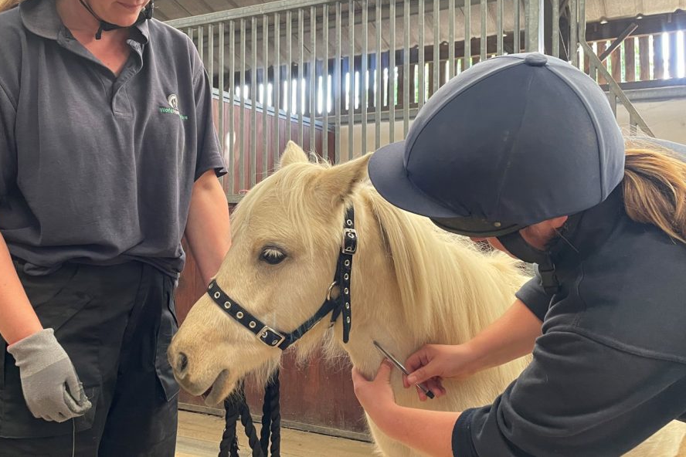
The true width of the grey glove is 8.2 centimetres.
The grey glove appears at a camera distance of 102.5 centimetres.
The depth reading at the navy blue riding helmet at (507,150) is 89.6 centimetres.
